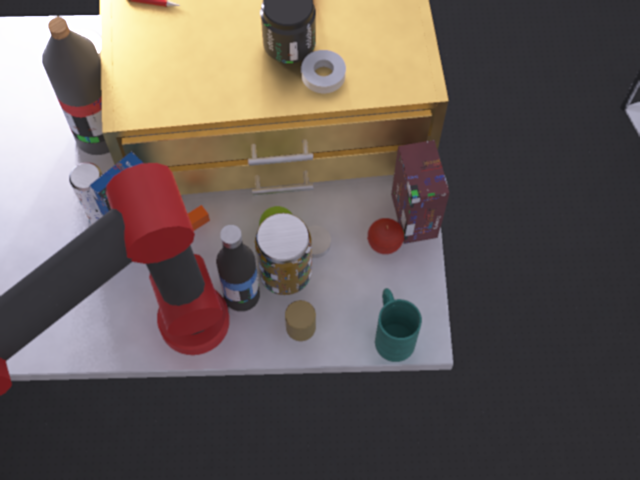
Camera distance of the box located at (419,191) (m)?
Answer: Approximately 1.50 metres.
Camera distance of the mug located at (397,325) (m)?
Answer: Approximately 1.58 metres.
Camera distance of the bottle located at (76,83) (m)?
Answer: Approximately 1.52 metres.
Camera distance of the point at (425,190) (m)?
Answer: Approximately 1.50 metres.
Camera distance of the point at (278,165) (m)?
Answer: Approximately 1.61 metres.
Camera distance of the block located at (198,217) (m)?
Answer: Approximately 1.63 metres.
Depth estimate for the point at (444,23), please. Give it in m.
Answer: Approximately 2.99 metres.
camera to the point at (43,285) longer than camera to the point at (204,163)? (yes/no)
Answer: No.
